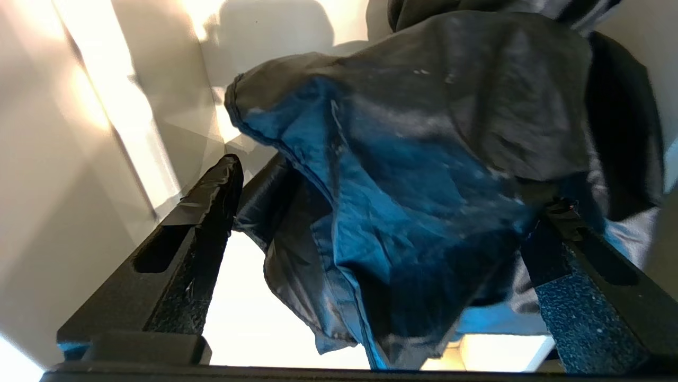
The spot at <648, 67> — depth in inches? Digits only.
4.7
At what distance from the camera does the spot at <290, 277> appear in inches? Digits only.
4.5
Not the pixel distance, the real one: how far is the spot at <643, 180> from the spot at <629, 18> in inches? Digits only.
2.6
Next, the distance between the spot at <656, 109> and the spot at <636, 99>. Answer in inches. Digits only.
0.3
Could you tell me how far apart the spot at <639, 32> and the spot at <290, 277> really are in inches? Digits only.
6.1
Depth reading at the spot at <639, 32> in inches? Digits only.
4.9
